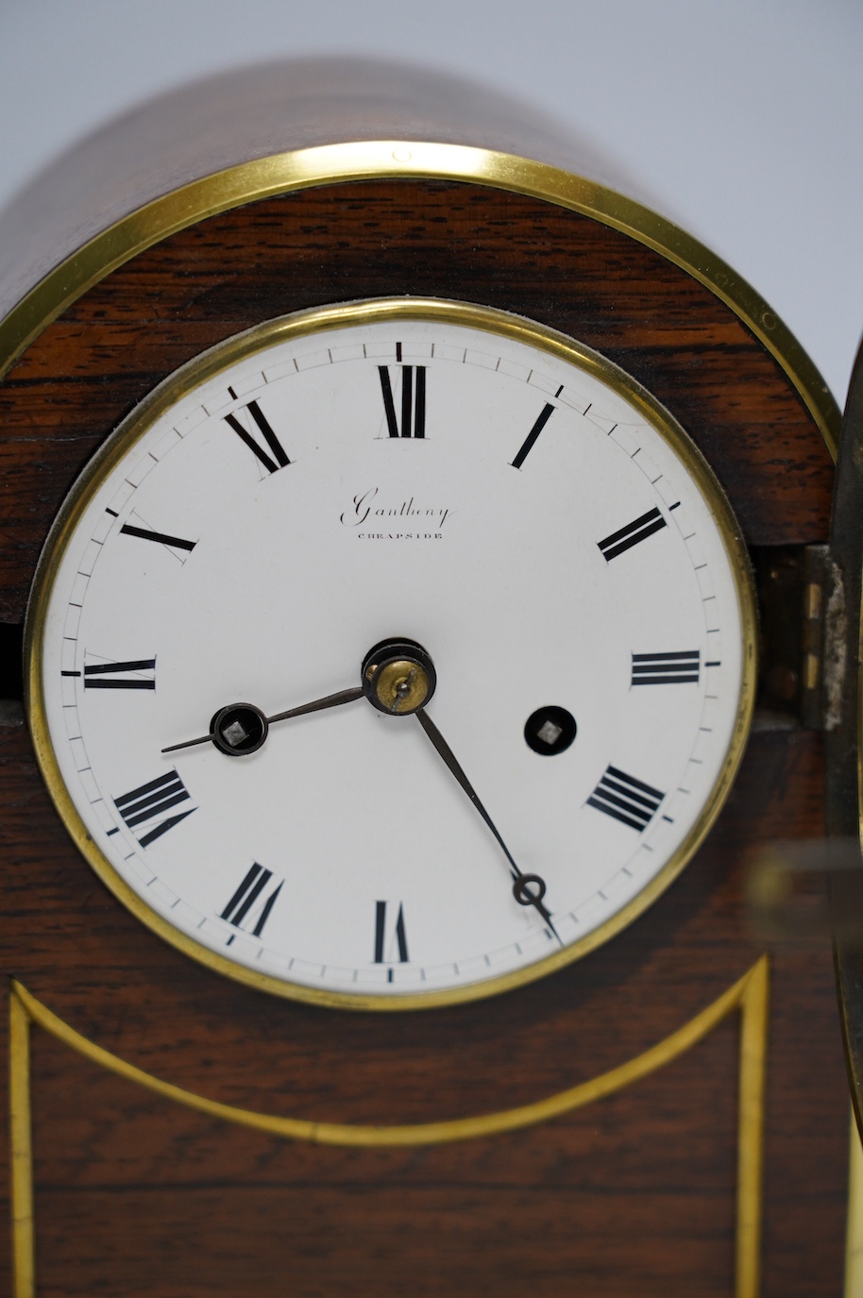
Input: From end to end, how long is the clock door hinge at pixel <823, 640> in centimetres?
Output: 3.4 cm
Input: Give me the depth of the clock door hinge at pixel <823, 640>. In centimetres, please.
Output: 35.0 cm
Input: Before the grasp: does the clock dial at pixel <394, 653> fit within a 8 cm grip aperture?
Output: No
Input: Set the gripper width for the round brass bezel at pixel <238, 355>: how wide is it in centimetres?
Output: 12.9 cm
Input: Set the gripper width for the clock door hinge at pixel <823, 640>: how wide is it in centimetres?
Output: 0.8 cm
